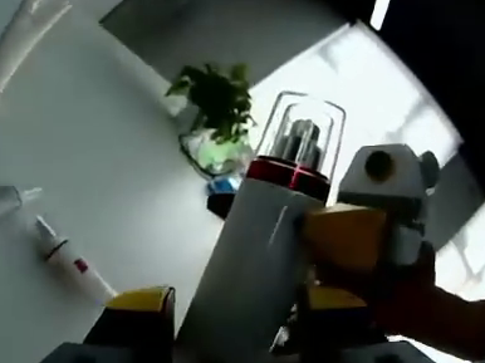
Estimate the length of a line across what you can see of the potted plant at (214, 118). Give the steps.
Actual size ≈ 27.4 cm
Opposite edges: (183, 123), (249, 113)
Size in pixels = √((249 − 183)² + (123 − 113)²) = 67 px
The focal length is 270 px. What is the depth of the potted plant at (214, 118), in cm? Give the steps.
Depth = focal length × actual size ÷ size in pixels = 270 × 27.4 ÷ 67 = 110.4 cm
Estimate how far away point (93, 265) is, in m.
0.27
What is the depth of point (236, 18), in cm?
265.2
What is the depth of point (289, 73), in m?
2.50
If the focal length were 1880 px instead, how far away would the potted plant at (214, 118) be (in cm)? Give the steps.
Depth = focal length × actual size ÷ size in pixels = 1880 × 27.4 ÷ 67 = 768.8 cm
